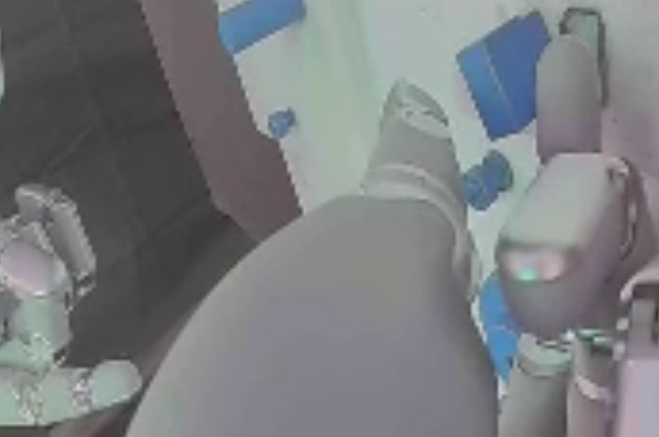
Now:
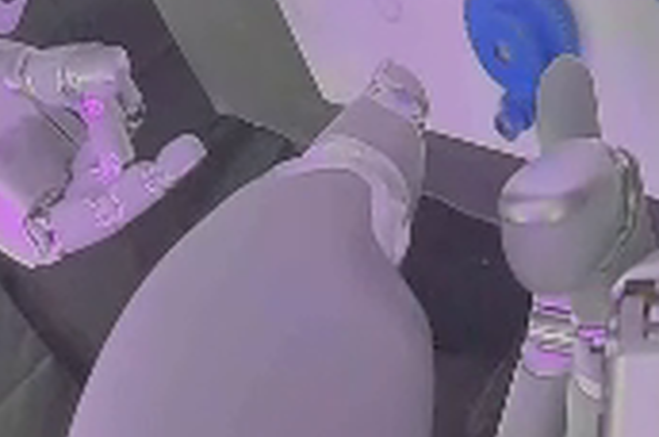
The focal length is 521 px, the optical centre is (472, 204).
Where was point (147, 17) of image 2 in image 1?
[162, 73]
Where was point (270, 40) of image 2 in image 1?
[273, 186]
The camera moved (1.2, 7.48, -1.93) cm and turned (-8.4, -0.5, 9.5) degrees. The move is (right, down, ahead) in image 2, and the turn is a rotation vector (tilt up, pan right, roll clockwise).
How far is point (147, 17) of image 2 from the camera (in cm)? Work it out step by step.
In image 1: (162, 73)
Lens distortion: too large to triangulate
Estimated depth ≈ 104.0 cm
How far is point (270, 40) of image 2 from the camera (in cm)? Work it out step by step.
In image 1: (273, 186)
Lens distortion: too large to triangulate
Estimated depth ≈ 45.6 cm
